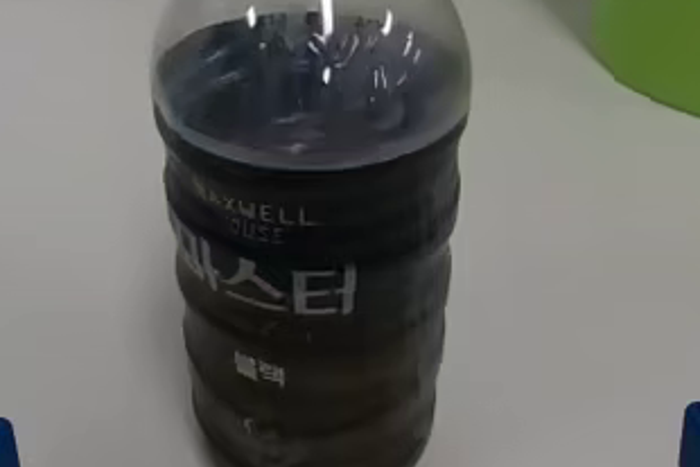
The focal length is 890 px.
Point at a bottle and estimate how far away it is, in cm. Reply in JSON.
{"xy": [310, 150], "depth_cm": 16.7}
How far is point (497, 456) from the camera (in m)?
0.256
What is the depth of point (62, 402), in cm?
27.0
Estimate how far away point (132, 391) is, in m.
0.274
